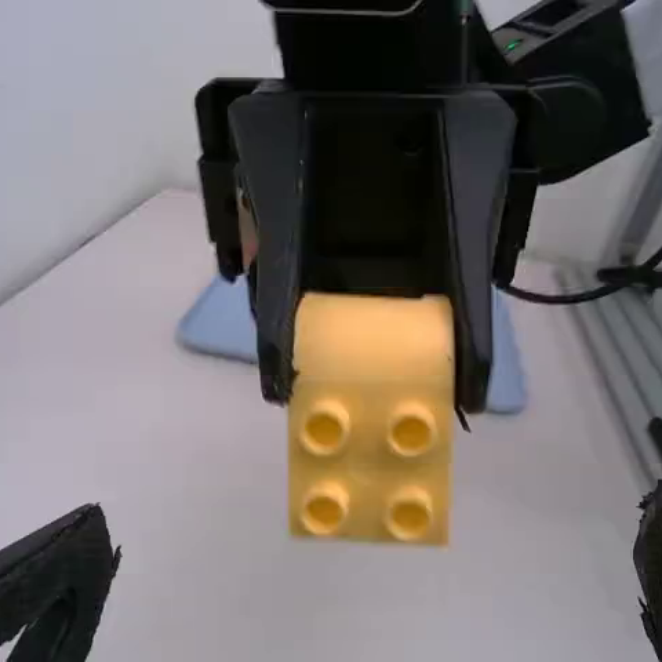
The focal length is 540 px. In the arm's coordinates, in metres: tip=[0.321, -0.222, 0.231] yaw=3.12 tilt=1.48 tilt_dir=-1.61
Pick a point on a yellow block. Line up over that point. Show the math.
Yellow block: pixel (373, 415)
Spot straight below the gripper: below the image
Error right in the image ≈ -0.002 m
Error up in the image ≈ 0.014 m
Image right, in the arm's axes = (cos(yaw), sin(yaw)) = (cos(3.12), sin(3.12)) = (-1.000, 0.022)
Image up, in the arm's axes = (-sin(yaw), cos(yaw)) = (-0.022, -1.000)
Move = error right × image right + error up × image up = -0.002 × (-1.000, 0.022) + 0.014 × (-0.022, -1.000) = (0.002, -0.014) m
Goal = tip + move = (0.321, -0.222) + (0.002, -0.014) = (0.323, -0.236) m
Length of the move = √(0.002² + (-0.014)²) = 0.014 m
Lined up already (within 0.02 m)? 0.014 < 0.02, so yes
